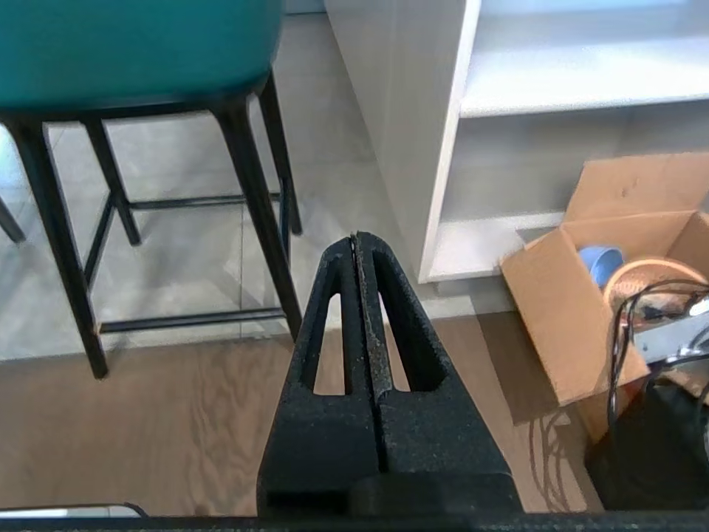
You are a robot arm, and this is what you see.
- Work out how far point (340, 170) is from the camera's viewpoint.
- about 140.3 cm
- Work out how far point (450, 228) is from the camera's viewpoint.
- about 103.9 cm
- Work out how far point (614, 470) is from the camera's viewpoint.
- about 74.6 cm
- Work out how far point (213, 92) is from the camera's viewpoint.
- about 54.5 cm
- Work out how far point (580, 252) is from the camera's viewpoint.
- about 91.5 cm
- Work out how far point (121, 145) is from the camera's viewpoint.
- about 150.9 cm
